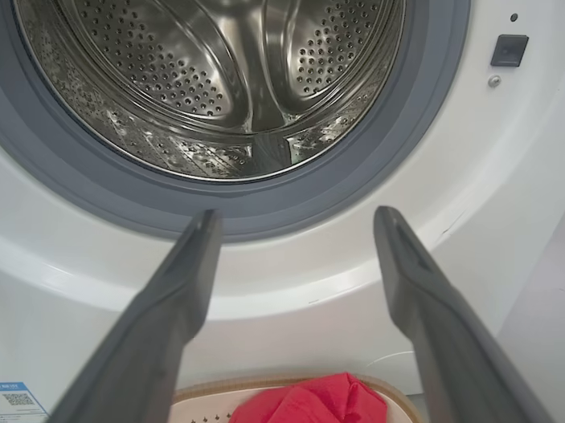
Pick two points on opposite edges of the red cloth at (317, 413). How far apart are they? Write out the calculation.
True span: about 15.0 cm
Edge pixels: (233, 413), (386, 413)
Apparent span = 386 - 233 = 153 px
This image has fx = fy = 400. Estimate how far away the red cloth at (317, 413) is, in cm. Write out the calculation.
Distance from the camera = focal length * true span / apparent span = 400 * 15.0 / 153 = 39.2 cm
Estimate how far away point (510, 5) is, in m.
0.258
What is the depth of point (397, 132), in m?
0.305
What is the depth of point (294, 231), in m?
0.351
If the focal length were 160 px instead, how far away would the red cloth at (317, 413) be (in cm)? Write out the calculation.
Distance from the camera = focal length * true span / apparent span = 160 * 15.0 / 153 = 15.7 cm
